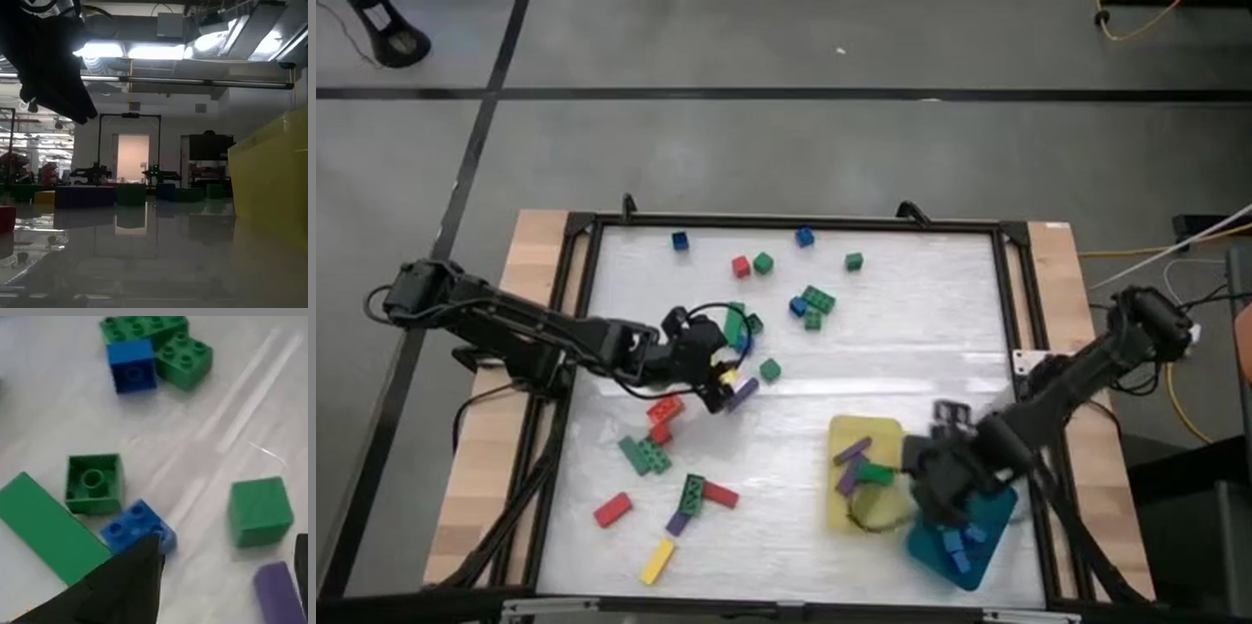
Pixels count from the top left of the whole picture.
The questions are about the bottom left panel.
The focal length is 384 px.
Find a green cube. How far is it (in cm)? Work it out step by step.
Pixel: (260, 511)
Endpoints: (255, 480), (264, 545)
Apparent span = sqrt((264 - 255)**2 + (545 - 480)**2) = 66 px
Actual span ~ 4.0 cm
Depth = focal length * actual span / apparent span = 384 * 4.0 / 66 = 23.3 cm
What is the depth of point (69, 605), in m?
0.066
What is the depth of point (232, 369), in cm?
30.1
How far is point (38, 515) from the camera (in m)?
0.225
